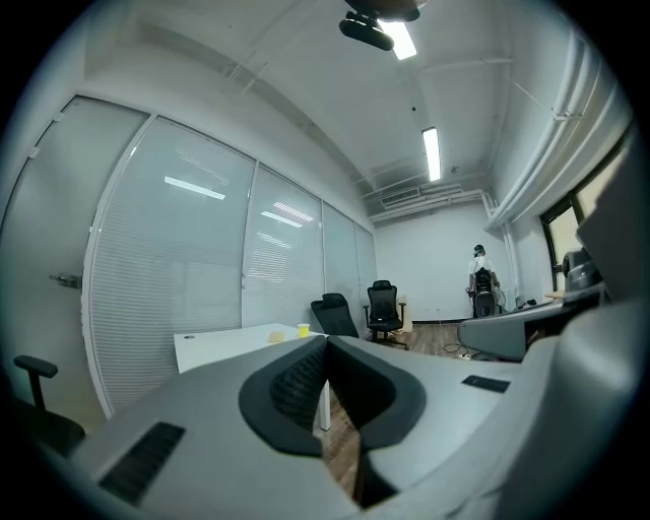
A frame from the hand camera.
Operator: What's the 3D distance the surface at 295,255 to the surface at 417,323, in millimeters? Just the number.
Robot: 3262
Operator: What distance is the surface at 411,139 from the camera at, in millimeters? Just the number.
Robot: 2028
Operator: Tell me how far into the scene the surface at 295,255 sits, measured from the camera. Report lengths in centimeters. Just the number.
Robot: 163.5
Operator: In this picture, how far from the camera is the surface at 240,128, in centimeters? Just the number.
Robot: 120.8
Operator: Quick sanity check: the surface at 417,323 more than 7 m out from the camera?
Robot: no
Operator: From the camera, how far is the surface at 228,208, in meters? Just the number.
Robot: 1.101
